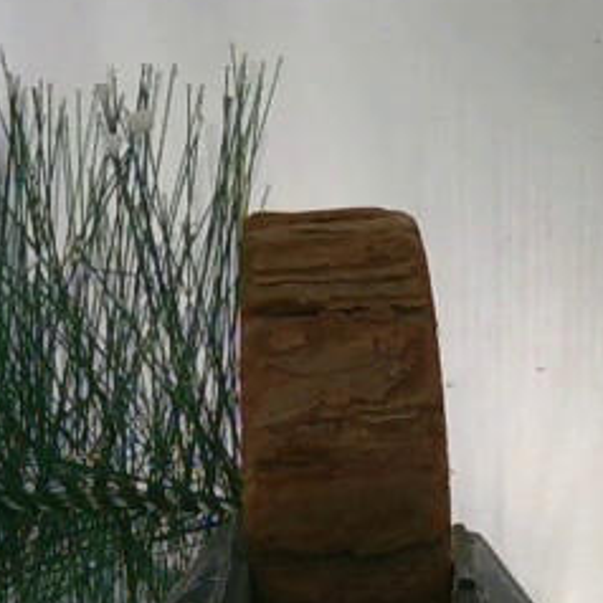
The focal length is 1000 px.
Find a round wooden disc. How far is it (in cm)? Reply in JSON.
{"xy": [348, 495], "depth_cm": 12.4}
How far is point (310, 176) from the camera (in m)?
0.32
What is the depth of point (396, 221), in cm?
14.2
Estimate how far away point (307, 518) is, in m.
0.12
